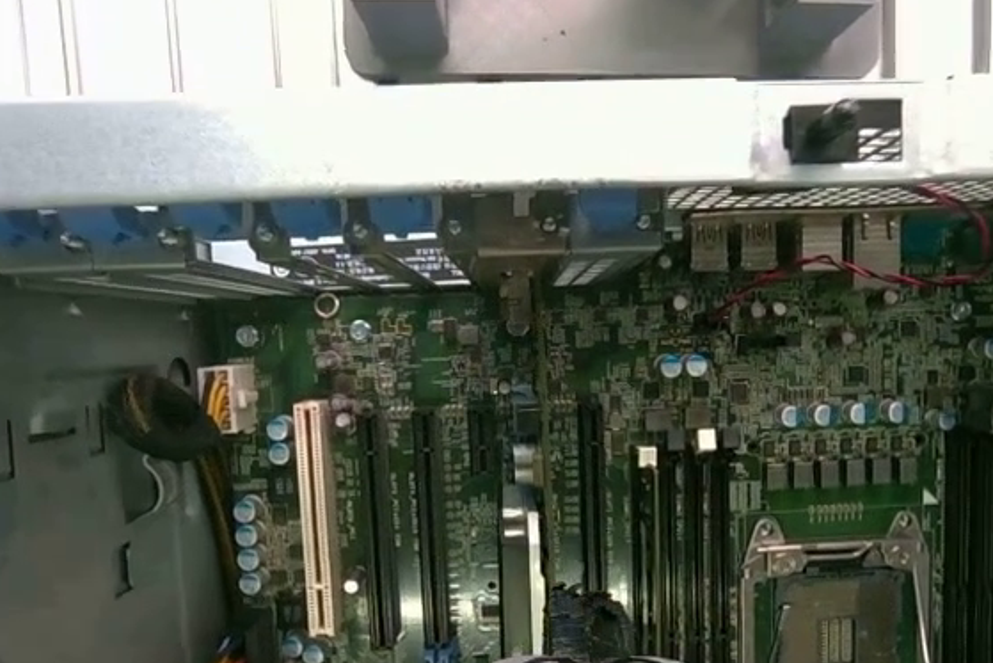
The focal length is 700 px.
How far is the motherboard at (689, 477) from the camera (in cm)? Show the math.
Actual span ≈ 27.5 cm
Edge pixels: (236, 493), (946, 469)
Span in the image = √((946 − 236)² + (493 − 469)²) = 710 px
Depth = focal length × actual span / span in the image = 700 × 27.5 / 710 = 27.1 cm
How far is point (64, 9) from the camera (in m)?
0.270
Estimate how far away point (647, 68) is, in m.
0.273
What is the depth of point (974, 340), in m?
0.269
